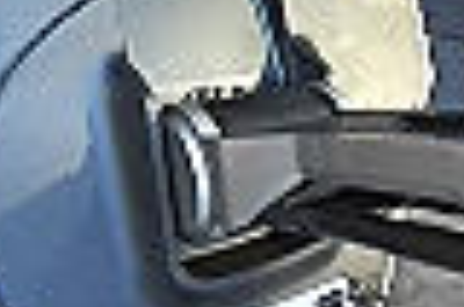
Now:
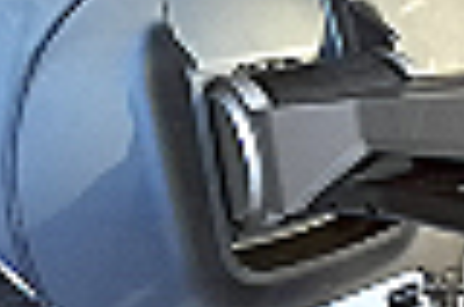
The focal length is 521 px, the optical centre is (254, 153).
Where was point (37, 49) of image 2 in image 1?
[2, 77]
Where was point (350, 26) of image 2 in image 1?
[291, 58]
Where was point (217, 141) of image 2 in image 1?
[170, 164]
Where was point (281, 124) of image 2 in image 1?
[228, 152]
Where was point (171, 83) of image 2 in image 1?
[128, 108]
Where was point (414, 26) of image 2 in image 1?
[347, 60]
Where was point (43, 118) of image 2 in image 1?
[6, 138]
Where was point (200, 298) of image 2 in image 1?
[148, 304]
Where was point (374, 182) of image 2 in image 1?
[306, 204]
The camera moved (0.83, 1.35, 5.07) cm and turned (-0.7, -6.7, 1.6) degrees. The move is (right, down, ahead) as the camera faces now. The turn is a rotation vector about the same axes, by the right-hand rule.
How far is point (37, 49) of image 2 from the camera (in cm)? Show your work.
Match in image 1: (2, 77)
Lens distortion: small
Without the rotation = (2, 77) rotated by (0.7, 6.7, -1.6) degrees = (71, 80)
Shift in x = 71 - 37 = 34 px
Pixels from centre = 71 - 254 = -183 px
Depth = (focal length * move right - pixels from centre * move ahead) / shift = (521 * 0.83 - (-183) * 5.07) / 34 = (432.43 - (-927.81)) / 34 = 1360.24 / 34 = 40.0 cm
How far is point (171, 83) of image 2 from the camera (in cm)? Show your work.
Match in image 1: (128, 108)
Lens distortion: small
Without the rotation = (128, 108) rotated by (0.7, 6.7, -1.6) degrees = (190, 105)
Shift in y = 105 - 83 = 22 px
Pixels from centre = 105 - 153 = -48 px
Depth = (focal length * move down - pixels from centre * move ahead) / shift = (521 * 1.35 - (-48) * 5.07) / 22 = (703.35 - (-243.36)) / 22 = 946.71 / 22 = 43.0 cm
